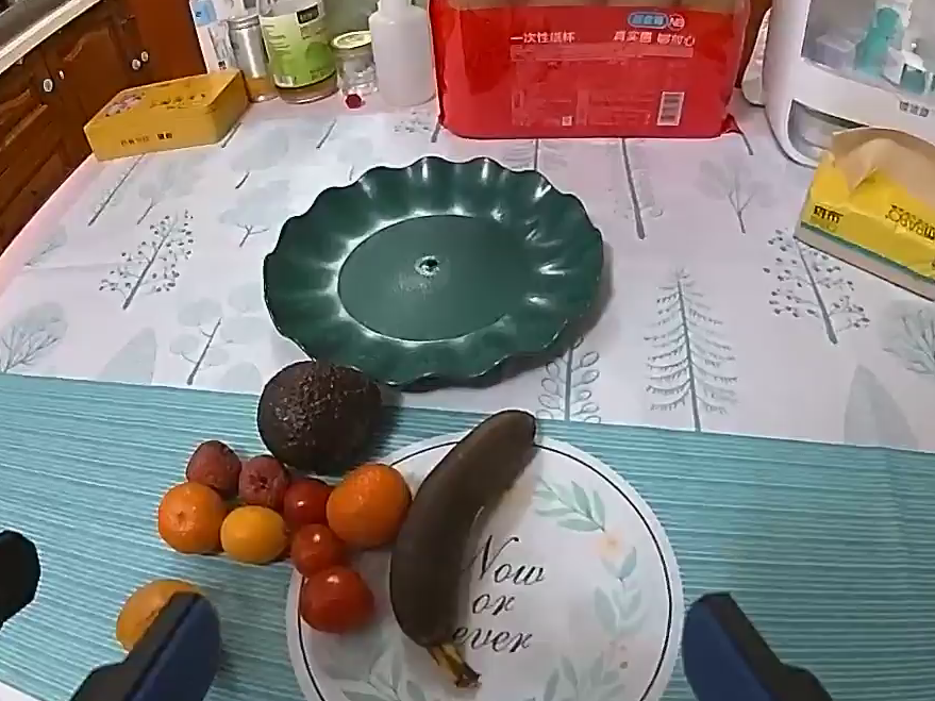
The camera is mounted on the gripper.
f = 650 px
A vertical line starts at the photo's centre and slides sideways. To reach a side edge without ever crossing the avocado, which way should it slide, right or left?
right
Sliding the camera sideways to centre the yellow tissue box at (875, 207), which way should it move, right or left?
right
